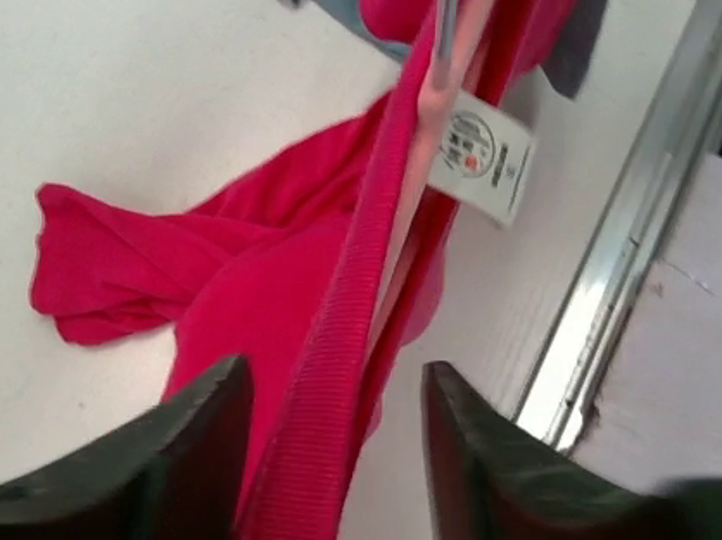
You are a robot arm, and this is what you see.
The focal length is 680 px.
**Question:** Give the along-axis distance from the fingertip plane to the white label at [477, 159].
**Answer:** The white label at [477, 159] lies ahead of the gripper tips, along the gripper axis, by 0.049 m.

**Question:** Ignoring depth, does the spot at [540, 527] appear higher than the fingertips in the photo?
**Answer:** No.

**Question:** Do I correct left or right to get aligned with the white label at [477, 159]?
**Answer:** To grasp the white label at [477, 159], the jaws have to slide right.

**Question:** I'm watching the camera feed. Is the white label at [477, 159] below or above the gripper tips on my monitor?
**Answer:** The white label at [477, 159] appears above the gripper tips in the photo.

